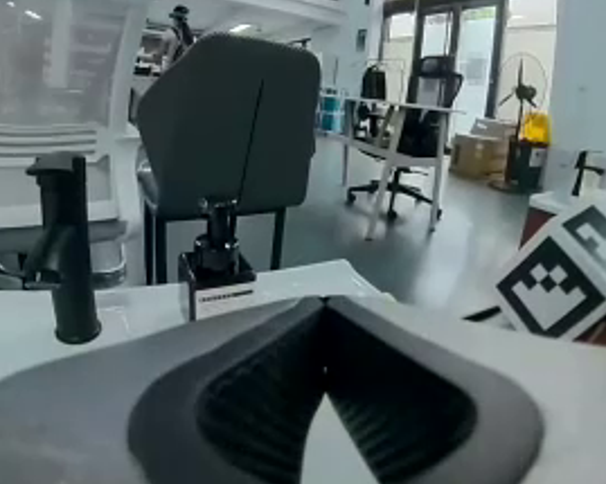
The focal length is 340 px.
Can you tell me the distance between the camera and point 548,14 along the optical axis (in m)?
2.81

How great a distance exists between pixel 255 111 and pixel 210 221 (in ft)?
1.39

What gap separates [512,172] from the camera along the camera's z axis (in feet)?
11.01

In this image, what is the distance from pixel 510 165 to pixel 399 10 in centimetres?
320.3

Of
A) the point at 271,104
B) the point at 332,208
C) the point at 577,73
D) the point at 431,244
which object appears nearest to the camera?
the point at 271,104

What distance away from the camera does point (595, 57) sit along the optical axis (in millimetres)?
2411

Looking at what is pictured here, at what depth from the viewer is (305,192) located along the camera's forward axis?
0.89m

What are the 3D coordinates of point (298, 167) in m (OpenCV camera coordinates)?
(-0.011, -0.180, 0.825)

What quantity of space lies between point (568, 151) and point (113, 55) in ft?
13.29

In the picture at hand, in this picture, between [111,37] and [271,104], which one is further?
[271,104]

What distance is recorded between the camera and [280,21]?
546.9cm

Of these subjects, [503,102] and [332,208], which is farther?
[503,102]

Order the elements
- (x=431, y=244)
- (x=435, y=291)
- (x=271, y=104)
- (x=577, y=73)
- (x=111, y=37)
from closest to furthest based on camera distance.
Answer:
(x=111, y=37), (x=271, y=104), (x=435, y=291), (x=431, y=244), (x=577, y=73)

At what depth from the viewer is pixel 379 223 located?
207.8cm

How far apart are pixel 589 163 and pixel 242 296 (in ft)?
4.43

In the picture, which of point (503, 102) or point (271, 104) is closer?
point (271, 104)

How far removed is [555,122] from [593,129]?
42.8 centimetres

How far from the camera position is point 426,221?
7.237ft

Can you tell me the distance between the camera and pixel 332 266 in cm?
51.4

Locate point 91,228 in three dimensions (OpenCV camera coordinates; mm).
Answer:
(-436, -5, 658)

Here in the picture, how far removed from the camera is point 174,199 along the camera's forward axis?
0.70 m

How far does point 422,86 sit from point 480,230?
109.5 cm

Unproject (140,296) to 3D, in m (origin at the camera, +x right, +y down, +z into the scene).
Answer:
(-0.185, 0.070, 0.390)
